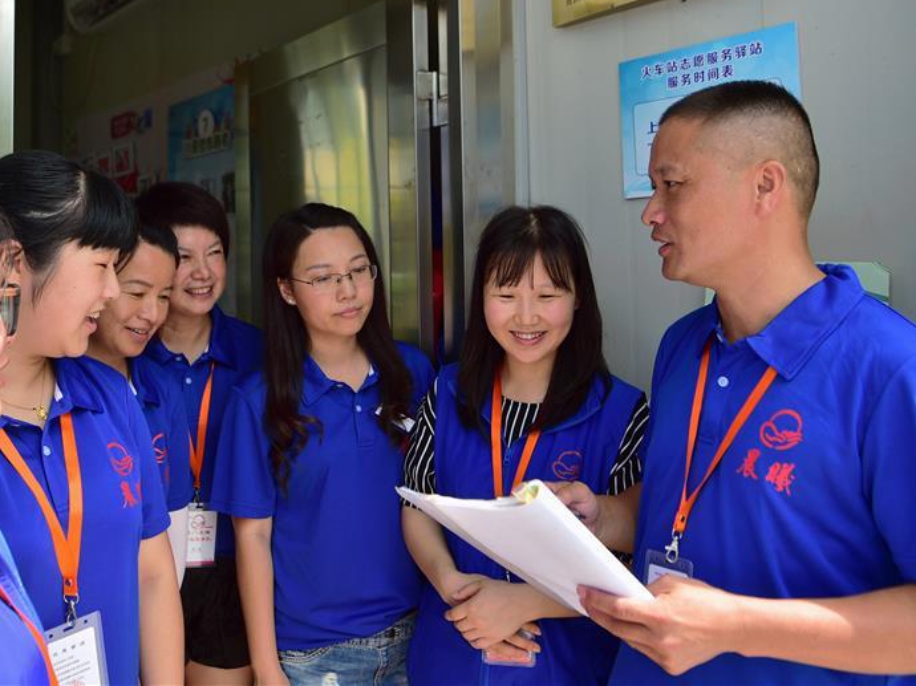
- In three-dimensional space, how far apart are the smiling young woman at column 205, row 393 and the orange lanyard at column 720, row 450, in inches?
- Roughly 33.8 in in a straight line.
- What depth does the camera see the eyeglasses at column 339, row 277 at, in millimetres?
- That's 1803 mm.
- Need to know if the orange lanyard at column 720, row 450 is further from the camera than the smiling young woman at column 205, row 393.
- No
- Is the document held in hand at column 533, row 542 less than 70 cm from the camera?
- No
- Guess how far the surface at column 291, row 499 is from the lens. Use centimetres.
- Maybe 174.8 cm.
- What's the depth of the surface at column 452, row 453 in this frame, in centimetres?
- Looks like 166.6 cm.
